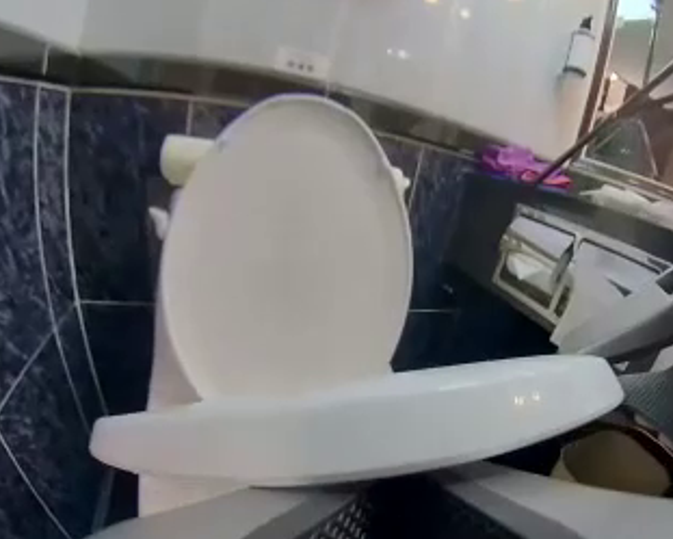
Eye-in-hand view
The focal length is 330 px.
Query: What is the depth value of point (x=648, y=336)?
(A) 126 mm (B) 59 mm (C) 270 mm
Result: (A)
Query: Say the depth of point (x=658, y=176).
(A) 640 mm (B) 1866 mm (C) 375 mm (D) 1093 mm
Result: (A)
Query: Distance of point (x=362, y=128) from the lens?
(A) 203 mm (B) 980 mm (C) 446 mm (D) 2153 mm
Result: (C)
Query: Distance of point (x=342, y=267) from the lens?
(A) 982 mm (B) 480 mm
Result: (B)
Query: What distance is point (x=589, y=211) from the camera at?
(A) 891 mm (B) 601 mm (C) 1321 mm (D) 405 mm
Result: (D)
